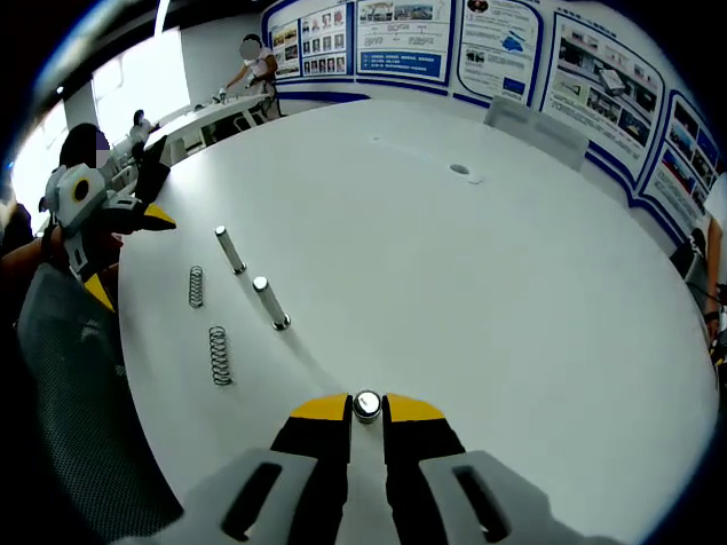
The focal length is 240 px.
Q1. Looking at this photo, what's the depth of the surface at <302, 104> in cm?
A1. I'd say 300.3 centimeters.

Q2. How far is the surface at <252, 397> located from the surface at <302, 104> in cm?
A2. I'd say 401.4 centimeters.

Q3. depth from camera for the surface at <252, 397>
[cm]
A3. 15.8 centimeters, roughly.

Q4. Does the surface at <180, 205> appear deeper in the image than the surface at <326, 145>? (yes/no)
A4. No

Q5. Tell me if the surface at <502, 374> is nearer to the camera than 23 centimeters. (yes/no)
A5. Yes

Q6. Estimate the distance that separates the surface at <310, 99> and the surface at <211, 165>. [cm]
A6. Somewhere around 330.4 centimeters.

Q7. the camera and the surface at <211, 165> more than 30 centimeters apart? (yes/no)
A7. Yes

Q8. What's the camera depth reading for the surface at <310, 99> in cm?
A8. 281.8 centimeters or so.

